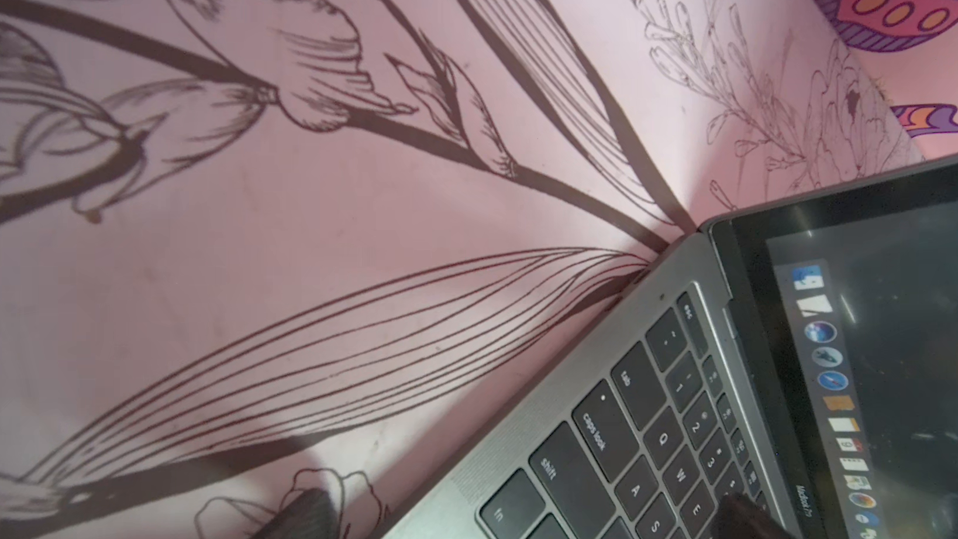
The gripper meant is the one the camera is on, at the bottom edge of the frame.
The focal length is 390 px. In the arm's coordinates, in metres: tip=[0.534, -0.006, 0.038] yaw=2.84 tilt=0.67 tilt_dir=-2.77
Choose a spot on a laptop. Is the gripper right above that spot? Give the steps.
Laptop: at (850, 361)
Where the gripper would land: (494, 481)
Gap right in the image ≈ 0.128 m
Gap up in the image ≈ 0.022 m
Image right, in the arm's axes = (cos(yaw), sin(yaw)) = (cos(2.84), sin(2.84)) = (-0.955, 0.297)
Image up, in the arm's axes = (-sin(yaw), cos(yaw)) = (-0.297, -0.955)
Move = gap right × image right + gap up × image up = 0.128 × (-0.955, 0.297) + 0.022 × (-0.297, -0.955) = (-0.129, 0.017) m
Target = tip + move = (0.534, -0.006) + (-0.129, 0.017) = (0.405, 0.011) m
Length of the move = √((-0.129)² + 0.017²) = 0.130 m
Lined up (within 0.02 m)? 0.130 ≥ 0.02, so no
